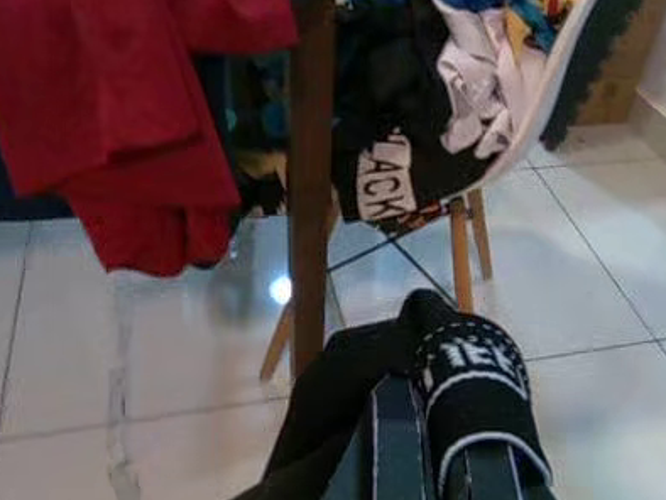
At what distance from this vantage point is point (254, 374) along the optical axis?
112.6 cm

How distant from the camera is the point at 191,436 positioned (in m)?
1.039

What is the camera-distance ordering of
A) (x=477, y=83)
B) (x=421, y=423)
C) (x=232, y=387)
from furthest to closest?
(x=232, y=387) → (x=477, y=83) → (x=421, y=423)

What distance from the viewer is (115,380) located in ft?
3.645

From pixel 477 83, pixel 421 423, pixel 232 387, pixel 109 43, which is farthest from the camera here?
pixel 232 387

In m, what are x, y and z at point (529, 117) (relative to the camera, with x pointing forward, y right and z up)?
(0.741, 0.212, 0.142)

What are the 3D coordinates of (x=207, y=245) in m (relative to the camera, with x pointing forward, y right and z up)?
(0.618, -0.110, 0.003)

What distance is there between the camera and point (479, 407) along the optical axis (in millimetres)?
89

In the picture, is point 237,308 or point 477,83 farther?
point 237,308

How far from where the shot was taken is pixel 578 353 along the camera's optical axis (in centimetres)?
115.8

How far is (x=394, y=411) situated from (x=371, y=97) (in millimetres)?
687

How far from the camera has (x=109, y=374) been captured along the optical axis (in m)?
1.123

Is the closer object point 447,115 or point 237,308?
point 447,115

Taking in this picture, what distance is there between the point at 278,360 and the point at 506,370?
1.040 metres

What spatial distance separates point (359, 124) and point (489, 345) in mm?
666

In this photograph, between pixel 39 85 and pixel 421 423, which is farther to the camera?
pixel 39 85

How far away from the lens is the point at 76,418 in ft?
3.481

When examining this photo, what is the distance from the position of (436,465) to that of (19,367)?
1.181 metres

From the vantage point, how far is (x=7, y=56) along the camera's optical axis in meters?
0.505

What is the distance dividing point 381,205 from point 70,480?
612mm

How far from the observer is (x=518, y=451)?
0.080 meters

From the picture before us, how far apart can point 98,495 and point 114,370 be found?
217mm

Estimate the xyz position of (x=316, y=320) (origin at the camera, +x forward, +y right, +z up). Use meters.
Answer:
(0.885, -0.020, -0.091)
